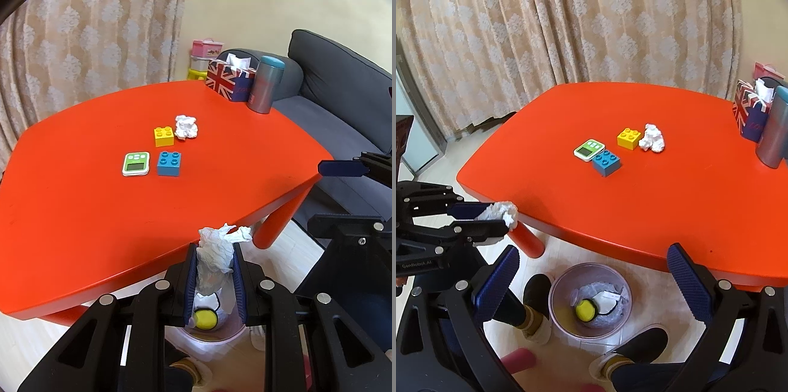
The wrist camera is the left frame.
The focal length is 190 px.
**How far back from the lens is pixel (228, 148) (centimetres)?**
32.1 centimetres.

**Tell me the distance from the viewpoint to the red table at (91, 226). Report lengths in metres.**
0.204 metres.

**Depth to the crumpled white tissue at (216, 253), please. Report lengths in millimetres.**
105 millimetres.

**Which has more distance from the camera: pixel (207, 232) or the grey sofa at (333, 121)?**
The grey sofa at (333, 121).

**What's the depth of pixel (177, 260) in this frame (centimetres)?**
21.2 centimetres.

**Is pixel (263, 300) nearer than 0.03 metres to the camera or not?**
No.

